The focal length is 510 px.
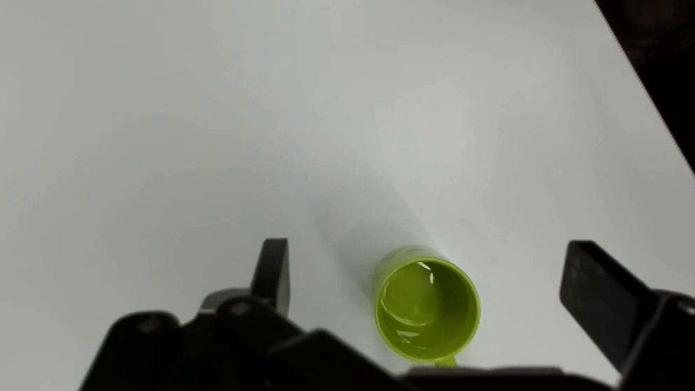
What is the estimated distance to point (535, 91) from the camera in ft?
1.638

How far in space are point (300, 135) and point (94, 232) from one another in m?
0.231

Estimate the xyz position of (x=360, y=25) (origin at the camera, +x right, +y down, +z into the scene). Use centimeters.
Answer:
(1.3, -16.7, 50.3)

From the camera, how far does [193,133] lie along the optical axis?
50.9 cm

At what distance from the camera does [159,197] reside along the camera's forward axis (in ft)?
1.677

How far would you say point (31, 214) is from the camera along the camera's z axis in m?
0.515

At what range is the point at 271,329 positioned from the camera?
10.8 centimetres

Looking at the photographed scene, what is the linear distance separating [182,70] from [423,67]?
23.9cm

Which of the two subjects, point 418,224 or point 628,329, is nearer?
point 628,329

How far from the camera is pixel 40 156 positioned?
51.4 centimetres

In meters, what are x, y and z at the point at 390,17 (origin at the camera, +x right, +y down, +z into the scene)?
(0.041, -0.174, 0.502)

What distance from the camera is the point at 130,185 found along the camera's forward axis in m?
0.512

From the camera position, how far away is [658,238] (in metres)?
0.497

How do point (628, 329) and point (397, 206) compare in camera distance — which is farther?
point (397, 206)

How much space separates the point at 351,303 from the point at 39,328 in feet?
1.056

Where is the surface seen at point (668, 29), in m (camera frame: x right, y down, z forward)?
(0.744, -0.386, 1.216)

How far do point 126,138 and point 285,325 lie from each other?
46.0cm

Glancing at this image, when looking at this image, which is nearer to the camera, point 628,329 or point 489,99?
point 628,329

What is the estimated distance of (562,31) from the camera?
1.634ft

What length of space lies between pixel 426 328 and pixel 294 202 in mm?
174

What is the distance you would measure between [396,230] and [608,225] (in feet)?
0.661
